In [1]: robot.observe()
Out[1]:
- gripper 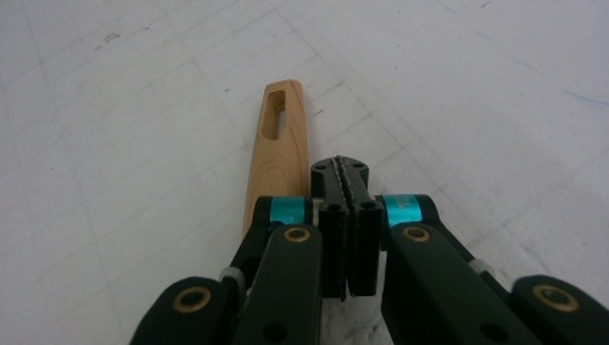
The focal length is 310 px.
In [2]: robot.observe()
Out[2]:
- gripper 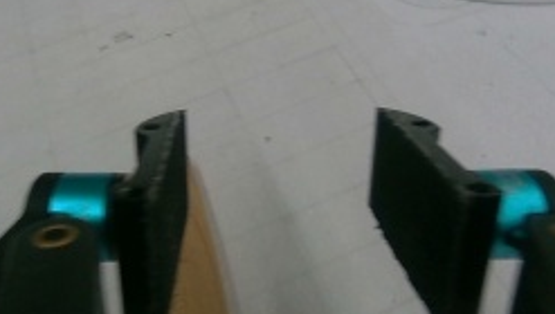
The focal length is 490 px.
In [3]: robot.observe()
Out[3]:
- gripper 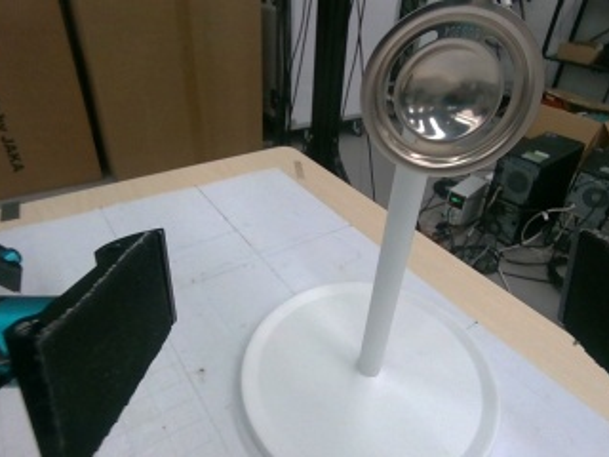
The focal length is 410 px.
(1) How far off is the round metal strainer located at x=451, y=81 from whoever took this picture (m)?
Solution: Approx. 0.175 m.
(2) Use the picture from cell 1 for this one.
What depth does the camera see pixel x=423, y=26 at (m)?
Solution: Approx. 0.137 m.
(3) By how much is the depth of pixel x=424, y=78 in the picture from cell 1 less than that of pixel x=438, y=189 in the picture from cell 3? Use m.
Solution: 1.805 m.
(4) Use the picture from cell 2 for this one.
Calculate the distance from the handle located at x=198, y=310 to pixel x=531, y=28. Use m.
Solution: Approx. 0.168 m.
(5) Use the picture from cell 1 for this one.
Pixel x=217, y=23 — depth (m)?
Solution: Approx. 0.157 m.
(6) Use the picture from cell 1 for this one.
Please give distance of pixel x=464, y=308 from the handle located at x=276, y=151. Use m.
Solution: Approx. 0.066 m.
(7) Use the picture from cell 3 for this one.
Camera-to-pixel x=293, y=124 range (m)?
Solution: Approx. 2.112 m.
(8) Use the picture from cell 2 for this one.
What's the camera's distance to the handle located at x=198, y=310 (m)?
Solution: Approx. 0.139 m.
